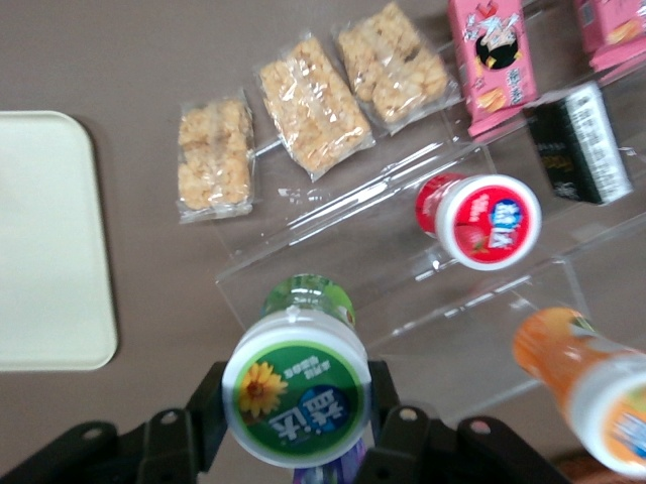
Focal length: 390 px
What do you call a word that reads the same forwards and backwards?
A palindrome

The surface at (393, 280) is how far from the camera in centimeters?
40 centimetres

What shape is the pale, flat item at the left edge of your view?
It looks like a rectangle with rounded corners.

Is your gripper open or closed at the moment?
It is open, with its two black fingers spread apart around a container.

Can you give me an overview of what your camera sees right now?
I see a brownish-grey surface with packaged snacks and containers on and around clear plastic trays. There are wrapped crunchy-looking snacks and pink boxes towards the top, a small black box on the right, and several white-lidded containers. A pale tray lies on the left, and black gripper parts show at the bottom.

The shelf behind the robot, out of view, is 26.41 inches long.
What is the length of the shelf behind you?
The shelf is 26.41 inches long.

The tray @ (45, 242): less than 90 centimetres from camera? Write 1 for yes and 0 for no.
1

